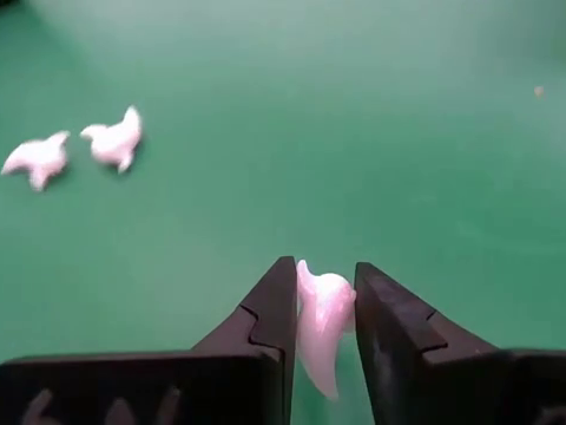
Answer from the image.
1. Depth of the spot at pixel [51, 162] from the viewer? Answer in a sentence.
The camera sees the spot at pixel [51, 162] at a depth of 18.4 centimeters.
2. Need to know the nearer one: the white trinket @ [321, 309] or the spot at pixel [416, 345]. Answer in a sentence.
Checking the white trinket @ [321, 309] against the spot at pixel [416, 345], the one with less depth is the spot at pixel [416, 345].
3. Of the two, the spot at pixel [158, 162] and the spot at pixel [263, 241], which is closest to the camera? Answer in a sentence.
Depth-wise, of the spot at pixel [158, 162] and the spot at pixel [263, 241], the nearer is the spot at pixel [263, 241].
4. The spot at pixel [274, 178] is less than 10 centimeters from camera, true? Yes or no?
no
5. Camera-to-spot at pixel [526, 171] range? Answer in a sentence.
From where the picture was taken, the spot at pixel [526, 171] is about 17.0 centimeters away.
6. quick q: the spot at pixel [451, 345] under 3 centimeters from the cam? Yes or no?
no
